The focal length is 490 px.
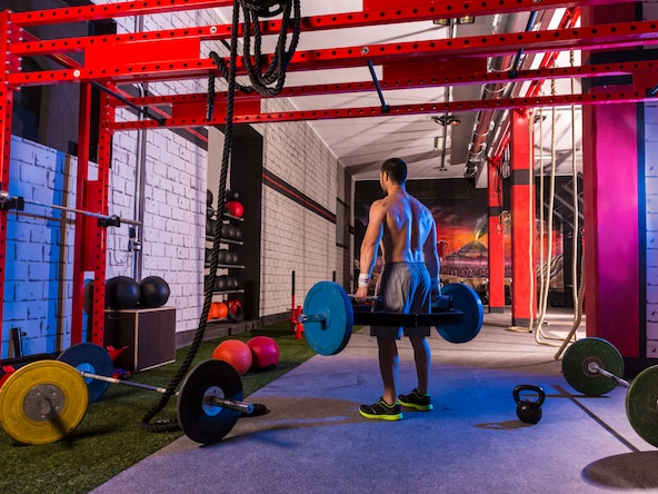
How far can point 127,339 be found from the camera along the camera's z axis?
392 cm

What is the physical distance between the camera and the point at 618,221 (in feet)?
12.2

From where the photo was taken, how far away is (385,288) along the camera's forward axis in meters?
2.82

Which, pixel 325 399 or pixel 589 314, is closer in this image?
pixel 325 399

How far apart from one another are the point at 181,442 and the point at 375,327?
1.17 meters

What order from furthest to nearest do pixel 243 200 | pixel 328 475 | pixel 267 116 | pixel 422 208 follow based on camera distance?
pixel 243 200
pixel 267 116
pixel 422 208
pixel 328 475

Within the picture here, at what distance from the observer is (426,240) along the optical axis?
3134 millimetres

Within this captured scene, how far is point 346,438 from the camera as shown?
2.37 m

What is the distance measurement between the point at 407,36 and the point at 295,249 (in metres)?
4.71

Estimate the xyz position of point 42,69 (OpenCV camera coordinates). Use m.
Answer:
(-2.07, -1.28, 3.56)

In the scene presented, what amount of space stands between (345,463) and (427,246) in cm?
155

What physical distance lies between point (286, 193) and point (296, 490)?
25.1 feet

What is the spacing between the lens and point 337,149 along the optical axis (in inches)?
497

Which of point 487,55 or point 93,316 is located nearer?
point 487,55

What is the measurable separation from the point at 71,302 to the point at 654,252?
4439 mm

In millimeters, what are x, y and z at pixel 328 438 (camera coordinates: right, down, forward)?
(-2, 927, 2371)

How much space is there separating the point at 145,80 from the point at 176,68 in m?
0.35

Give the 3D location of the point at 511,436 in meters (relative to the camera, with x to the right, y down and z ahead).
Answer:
(0.90, 0.94, 2.42)

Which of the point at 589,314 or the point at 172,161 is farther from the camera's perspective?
the point at 172,161

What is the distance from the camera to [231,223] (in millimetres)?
7307

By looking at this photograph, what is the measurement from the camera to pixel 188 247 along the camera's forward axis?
573 centimetres

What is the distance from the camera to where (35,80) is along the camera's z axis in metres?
2.78

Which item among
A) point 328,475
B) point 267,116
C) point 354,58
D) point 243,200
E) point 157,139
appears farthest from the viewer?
point 243,200
